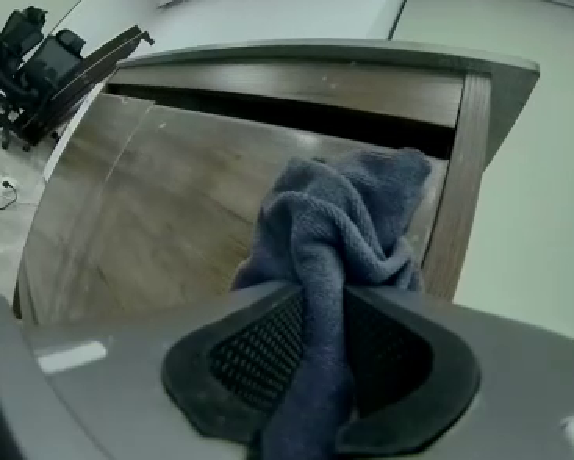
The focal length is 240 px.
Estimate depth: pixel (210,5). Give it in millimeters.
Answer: 1703
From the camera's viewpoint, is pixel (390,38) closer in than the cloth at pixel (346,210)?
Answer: no
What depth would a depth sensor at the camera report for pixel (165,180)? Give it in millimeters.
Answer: 210
